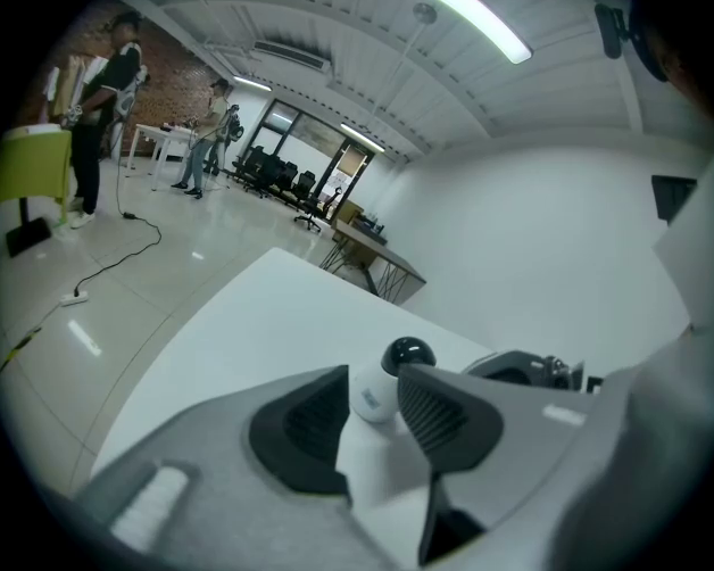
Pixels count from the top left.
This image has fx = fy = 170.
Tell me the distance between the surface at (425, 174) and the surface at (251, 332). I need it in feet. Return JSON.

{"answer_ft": 11.8}

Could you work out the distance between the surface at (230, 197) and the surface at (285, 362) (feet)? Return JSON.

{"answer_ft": 12.7}

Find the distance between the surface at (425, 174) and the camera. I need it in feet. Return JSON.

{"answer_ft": 8.9}

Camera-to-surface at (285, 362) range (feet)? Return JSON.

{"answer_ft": 0.7}

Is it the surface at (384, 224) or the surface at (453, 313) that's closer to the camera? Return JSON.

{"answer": "surface at (453, 313)"}

